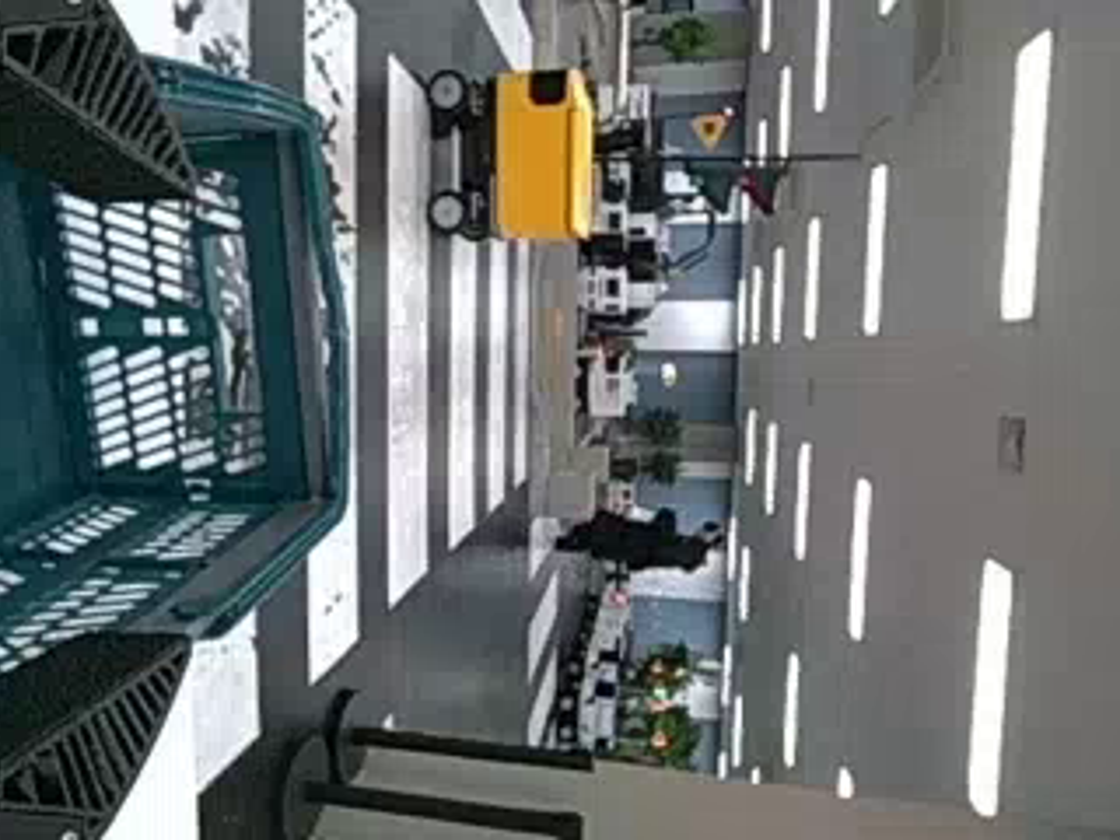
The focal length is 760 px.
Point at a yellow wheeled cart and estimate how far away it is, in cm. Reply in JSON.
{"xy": [519, 113], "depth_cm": 335.2}
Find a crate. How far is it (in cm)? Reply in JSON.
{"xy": [96, 344], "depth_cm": 39.2}
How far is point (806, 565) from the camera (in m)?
7.732
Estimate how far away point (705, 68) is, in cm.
1319.8
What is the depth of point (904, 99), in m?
5.162
